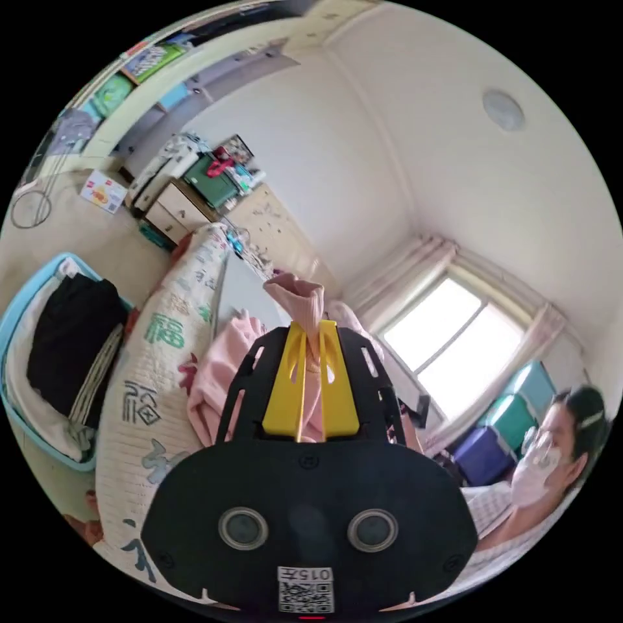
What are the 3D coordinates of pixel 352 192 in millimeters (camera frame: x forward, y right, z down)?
(1885, 442, -1506)

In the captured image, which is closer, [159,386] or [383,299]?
[159,386]

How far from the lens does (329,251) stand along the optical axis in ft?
7.453

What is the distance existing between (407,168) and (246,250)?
233.0cm

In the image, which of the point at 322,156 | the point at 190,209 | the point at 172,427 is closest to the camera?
the point at 172,427

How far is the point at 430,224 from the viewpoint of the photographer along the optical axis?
222.2 cm

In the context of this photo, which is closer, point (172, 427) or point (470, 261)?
point (172, 427)

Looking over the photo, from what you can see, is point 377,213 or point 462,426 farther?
point 377,213

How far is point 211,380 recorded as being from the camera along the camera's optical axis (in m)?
0.318

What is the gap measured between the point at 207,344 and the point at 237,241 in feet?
3.832

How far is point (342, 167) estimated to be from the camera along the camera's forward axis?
5.417 feet

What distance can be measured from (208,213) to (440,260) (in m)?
2.677

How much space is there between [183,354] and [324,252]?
84.93 inches

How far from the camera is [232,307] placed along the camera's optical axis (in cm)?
64.5

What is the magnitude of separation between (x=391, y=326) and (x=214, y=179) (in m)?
2.543

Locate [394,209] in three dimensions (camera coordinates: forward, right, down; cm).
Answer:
(222.2, 114.9, -155.1)

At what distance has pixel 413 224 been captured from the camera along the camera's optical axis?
248.6 centimetres

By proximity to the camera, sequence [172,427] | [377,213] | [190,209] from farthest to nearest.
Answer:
[377,213]
[190,209]
[172,427]

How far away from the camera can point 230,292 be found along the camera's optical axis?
71.9 centimetres

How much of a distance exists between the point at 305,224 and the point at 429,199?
176.6 centimetres

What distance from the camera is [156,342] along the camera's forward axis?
0.899 feet

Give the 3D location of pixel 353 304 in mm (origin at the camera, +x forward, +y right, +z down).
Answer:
(2448, 515, -158)

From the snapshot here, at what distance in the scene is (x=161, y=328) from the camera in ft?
1.028
